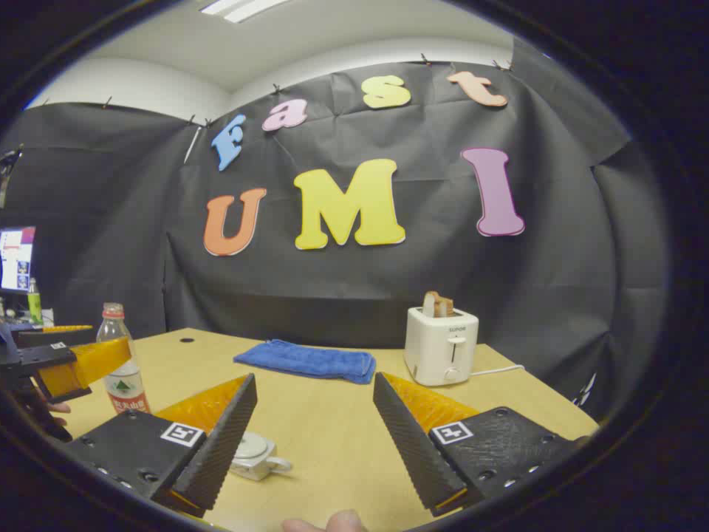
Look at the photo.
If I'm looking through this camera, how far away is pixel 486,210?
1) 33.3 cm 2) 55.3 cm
2) 55.3 cm
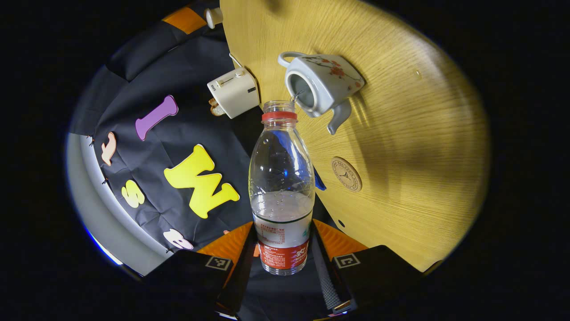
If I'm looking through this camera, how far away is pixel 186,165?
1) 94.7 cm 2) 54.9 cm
2) 54.9 cm
